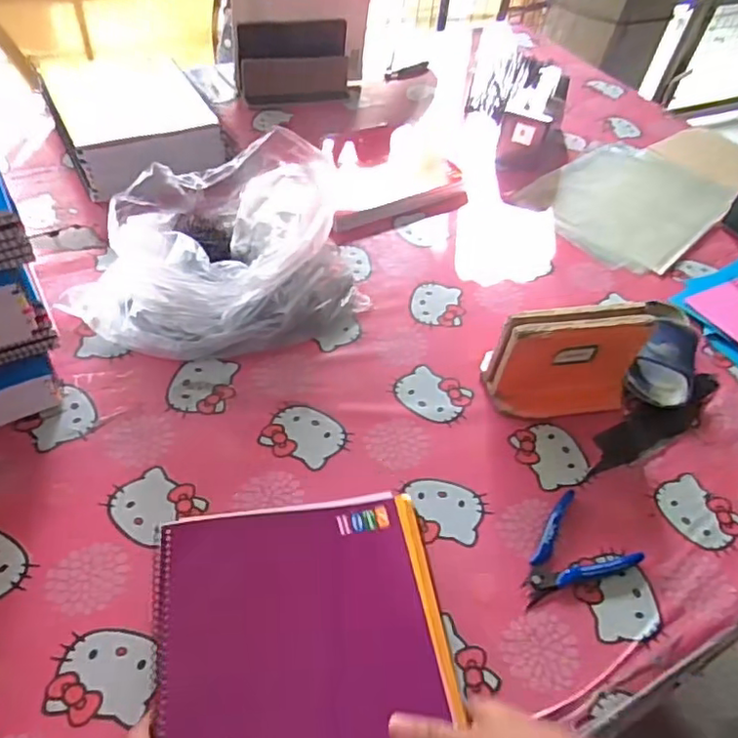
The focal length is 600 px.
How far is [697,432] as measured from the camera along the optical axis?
691 millimetres

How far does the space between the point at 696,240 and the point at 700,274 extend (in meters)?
0.09

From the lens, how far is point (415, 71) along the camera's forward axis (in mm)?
1271

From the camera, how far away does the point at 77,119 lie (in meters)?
0.84

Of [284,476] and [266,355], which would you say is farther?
[266,355]

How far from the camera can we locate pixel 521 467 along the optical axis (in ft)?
2.11

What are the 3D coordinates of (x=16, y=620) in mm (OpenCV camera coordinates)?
(-293, 209, 486)

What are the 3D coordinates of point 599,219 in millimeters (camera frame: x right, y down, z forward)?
(381, -248, 1020)

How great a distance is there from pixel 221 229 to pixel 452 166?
1.479ft

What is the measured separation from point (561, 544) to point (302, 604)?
26.5cm

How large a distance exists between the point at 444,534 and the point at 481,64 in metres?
1.09

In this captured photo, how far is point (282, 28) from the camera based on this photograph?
1082 millimetres

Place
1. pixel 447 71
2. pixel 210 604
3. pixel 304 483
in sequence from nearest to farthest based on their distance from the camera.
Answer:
pixel 210 604
pixel 304 483
pixel 447 71

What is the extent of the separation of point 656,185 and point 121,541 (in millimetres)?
1008

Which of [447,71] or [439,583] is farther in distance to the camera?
[447,71]

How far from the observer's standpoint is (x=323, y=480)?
607 millimetres

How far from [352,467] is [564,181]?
27.52 inches

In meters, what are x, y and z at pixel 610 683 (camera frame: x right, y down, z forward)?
(0.199, 0.260, 0.506)

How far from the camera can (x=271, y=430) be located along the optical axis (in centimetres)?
63.9

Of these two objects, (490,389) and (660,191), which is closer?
(490,389)

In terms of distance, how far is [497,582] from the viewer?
1.825 ft

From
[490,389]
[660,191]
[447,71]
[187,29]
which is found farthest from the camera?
[187,29]

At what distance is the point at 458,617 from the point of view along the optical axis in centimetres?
53.5
